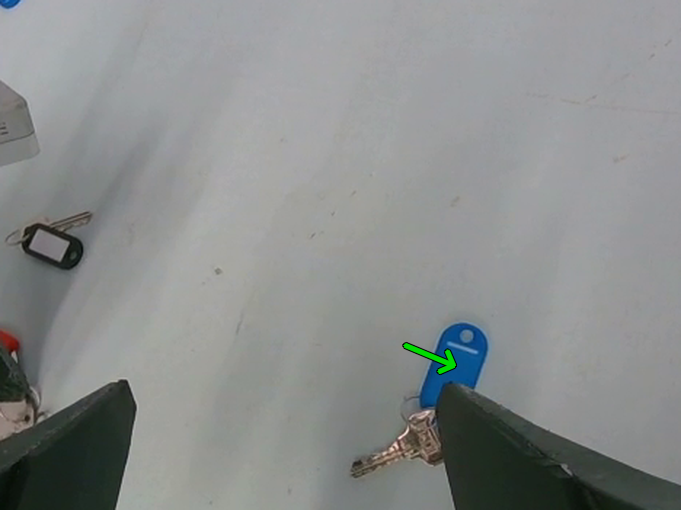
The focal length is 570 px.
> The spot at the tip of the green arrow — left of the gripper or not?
No.
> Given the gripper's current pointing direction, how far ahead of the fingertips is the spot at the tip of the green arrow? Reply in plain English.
The remaining forward travel before the fingers are even with the spot at the tip of the green arrow is 7.2cm.
